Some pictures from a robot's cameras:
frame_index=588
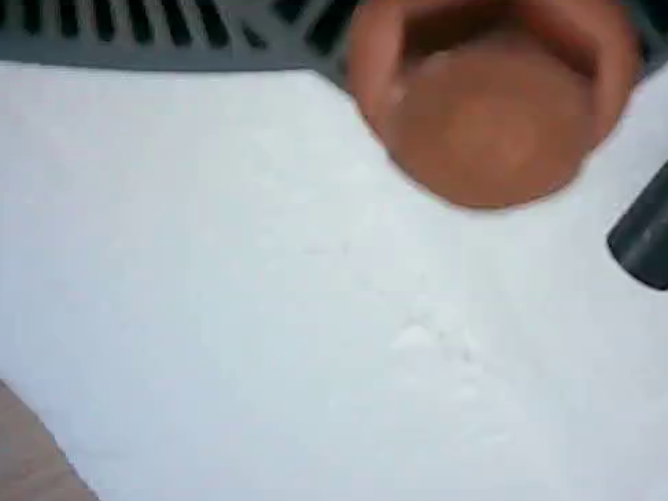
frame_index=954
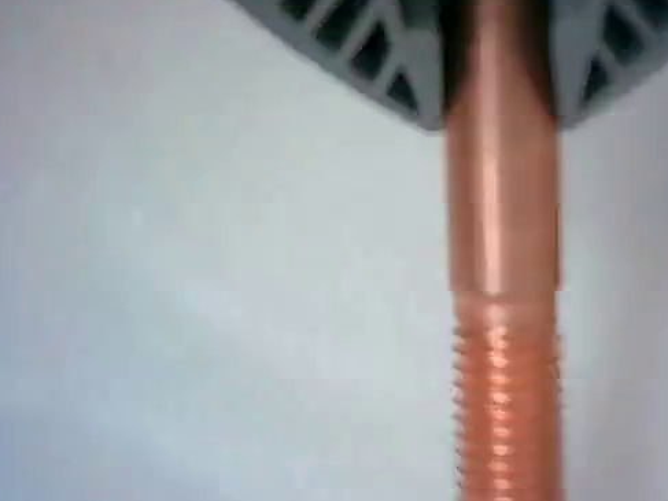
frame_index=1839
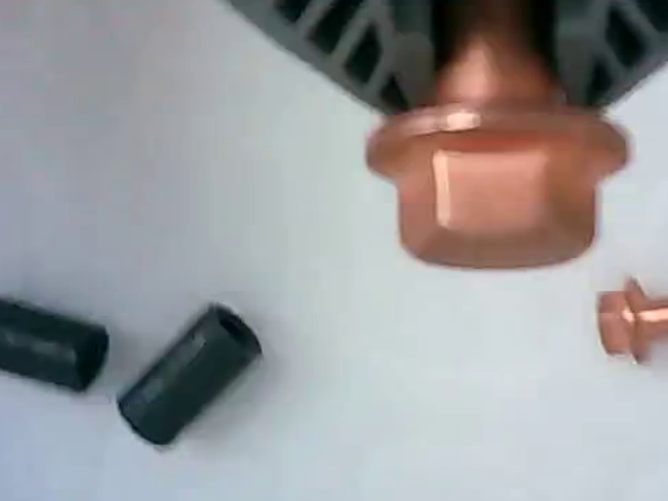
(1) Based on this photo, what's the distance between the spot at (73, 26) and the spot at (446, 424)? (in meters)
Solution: approximately 0.27 metres
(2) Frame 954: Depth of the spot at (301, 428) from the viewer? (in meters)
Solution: approximately 0.19 metres
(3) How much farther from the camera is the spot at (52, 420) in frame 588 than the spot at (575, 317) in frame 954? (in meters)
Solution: 0.05 metres
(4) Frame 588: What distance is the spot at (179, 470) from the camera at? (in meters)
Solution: approximately 0.22 metres
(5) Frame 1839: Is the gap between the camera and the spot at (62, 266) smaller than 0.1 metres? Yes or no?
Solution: no
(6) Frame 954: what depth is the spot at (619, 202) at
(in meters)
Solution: approximately 0.16 metres
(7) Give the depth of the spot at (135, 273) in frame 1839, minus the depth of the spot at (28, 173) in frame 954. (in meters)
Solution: 0.14 metres
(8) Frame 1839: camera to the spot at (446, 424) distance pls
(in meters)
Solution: approximately 0.32 metres
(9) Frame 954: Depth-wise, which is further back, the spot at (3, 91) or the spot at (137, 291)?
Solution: the spot at (137, 291)
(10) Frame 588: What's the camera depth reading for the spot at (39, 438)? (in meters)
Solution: approximately 0.22 metres
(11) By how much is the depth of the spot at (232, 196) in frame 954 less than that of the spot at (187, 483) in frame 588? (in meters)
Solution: 0.07 metres
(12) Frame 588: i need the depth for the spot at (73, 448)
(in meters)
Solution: approximately 0.22 metres
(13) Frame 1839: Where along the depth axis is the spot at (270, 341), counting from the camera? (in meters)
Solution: approximately 0.30 metres
